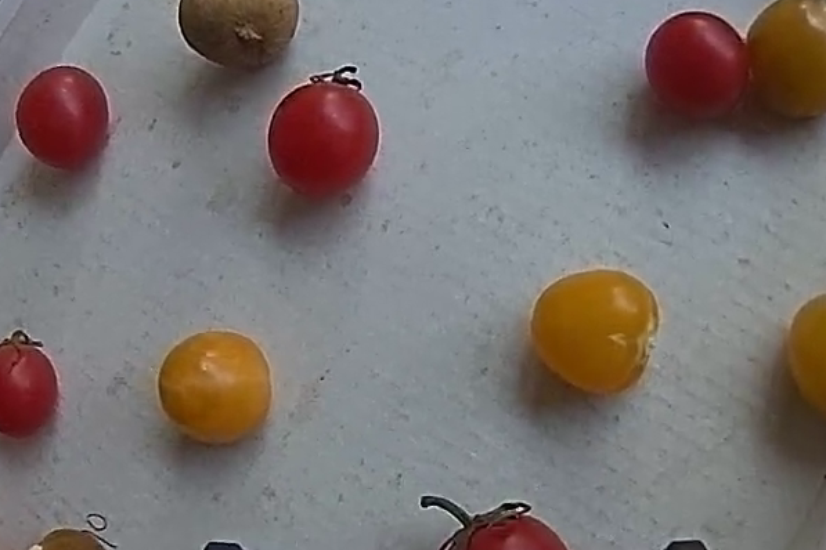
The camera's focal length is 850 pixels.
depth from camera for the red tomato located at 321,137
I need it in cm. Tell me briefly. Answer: Looks like 15.3 centimeters.
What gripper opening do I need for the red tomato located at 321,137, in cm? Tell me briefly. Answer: About 2.1 centimeters across.
